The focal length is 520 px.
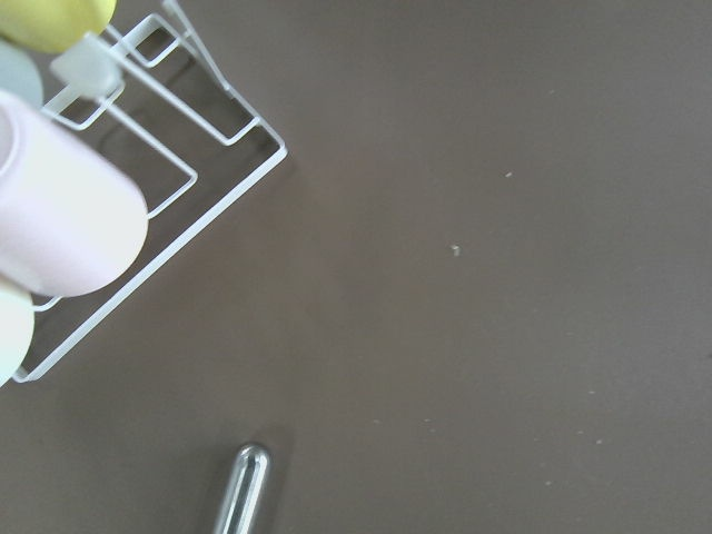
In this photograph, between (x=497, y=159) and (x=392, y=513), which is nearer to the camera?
(x=392, y=513)

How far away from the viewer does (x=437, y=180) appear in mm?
363

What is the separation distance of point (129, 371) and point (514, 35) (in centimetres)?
36.0

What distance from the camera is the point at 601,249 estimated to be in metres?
0.36

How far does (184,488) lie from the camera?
336 mm

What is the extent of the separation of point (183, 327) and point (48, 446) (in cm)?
11.6

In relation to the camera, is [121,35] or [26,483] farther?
[121,35]

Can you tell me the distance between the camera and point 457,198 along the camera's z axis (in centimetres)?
36.1

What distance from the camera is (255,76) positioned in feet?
1.22

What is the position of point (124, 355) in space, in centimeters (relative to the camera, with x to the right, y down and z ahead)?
(-15.6, 5.7, 34.6)

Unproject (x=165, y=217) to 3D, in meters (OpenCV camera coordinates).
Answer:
(-0.132, -0.036, 0.358)

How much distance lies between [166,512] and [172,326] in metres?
0.12

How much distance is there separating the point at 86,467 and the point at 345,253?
0.725 ft

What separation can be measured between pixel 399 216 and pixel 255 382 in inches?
5.88

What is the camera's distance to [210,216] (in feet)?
1.17

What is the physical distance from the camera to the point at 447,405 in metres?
0.34

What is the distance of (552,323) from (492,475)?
108 millimetres

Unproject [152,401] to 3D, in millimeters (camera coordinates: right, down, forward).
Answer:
(-135, 87, 343)

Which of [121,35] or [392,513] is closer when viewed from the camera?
[392,513]

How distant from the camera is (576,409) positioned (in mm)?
343

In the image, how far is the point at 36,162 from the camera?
0.677 ft
